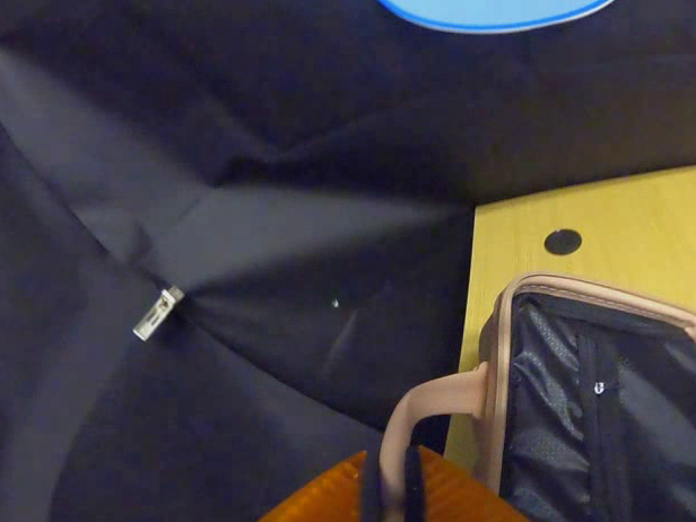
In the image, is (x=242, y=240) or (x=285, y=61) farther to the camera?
(x=242, y=240)

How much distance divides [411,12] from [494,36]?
3.46 inches

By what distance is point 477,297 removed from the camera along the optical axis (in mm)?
468

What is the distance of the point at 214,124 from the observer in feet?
1.352

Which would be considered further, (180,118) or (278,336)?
(278,336)

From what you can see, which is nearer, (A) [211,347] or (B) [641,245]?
(B) [641,245]

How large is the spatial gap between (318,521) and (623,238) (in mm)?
499

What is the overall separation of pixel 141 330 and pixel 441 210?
0.492 metres

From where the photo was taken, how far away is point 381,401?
598mm

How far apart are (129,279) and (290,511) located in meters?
0.479

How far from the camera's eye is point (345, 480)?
103 millimetres

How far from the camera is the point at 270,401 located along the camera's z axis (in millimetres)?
487

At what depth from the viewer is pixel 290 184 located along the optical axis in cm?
50.2

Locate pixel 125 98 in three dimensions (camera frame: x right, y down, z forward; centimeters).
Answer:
(-29.2, -23.7, 35.7)

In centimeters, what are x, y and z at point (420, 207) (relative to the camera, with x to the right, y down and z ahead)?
(11.4, -9.9, 57.4)

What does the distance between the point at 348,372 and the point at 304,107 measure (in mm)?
457

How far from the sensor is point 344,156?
1.545ft

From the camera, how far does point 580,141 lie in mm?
393

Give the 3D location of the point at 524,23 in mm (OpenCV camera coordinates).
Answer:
(158, -275, 255)

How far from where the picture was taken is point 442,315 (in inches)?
26.26

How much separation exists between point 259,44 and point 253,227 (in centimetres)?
28.5
